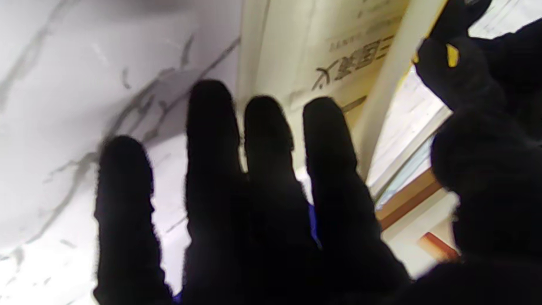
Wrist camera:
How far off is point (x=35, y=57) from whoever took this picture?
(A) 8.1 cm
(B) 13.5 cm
(A)
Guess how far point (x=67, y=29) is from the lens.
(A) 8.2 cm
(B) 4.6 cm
(A)
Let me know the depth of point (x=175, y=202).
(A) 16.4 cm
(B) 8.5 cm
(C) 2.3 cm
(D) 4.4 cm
(A)
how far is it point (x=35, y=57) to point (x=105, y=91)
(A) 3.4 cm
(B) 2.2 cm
(B)
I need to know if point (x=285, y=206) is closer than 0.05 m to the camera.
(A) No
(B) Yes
(A)
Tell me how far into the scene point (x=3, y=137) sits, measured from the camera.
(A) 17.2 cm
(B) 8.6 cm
(B)
